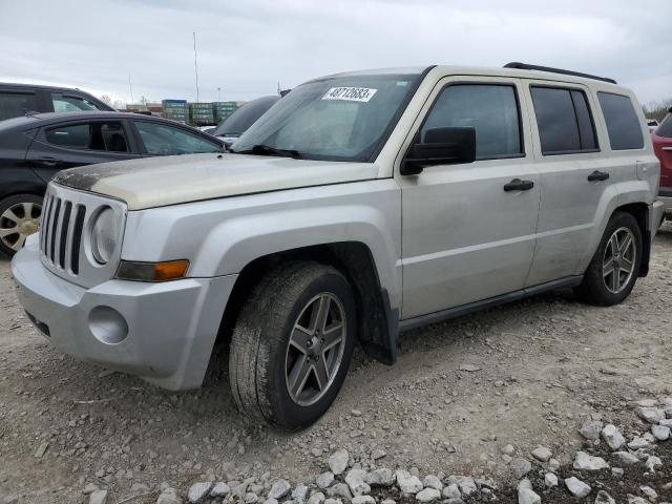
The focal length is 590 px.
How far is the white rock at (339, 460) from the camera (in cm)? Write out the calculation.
Edges: (339, 449), (339, 474)
Actual size ≈ 11.1 cm
Size in pixels = 474 - 449 = 25 px
Depth = focal length × actual size / size in pixels = 590 × 11.1 / 25 = 262.0 cm
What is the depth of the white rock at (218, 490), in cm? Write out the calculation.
Edges: (210, 490), (230, 490)
Actual size ≈ 7.9 cm
Size in pixels = 230 - 210 = 20 px
Depth = focal length × actual size / size in pixels = 590 × 7.9 / 20 = 233.1 cm
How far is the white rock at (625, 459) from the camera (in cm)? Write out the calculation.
Edges: (613, 457), (637, 458)
Actual size ≈ 10.9 cm
Size in pixels = √((637 - 613)² + (458 - 457)²) = 24 px
Depth = focal length × actual size / size in pixels = 590 × 10.9 / 24 = 268.0 cm
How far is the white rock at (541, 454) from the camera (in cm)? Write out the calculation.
Edges: (534, 448), (550, 458)
Actual size ≈ 8.5 cm
Size in pixels = √((550 - 534)² + (458 - 448)²) = 19 px
Depth = focal length × actual size / size in pixels = 590 × 8.5 / 19 = 263.9 cm
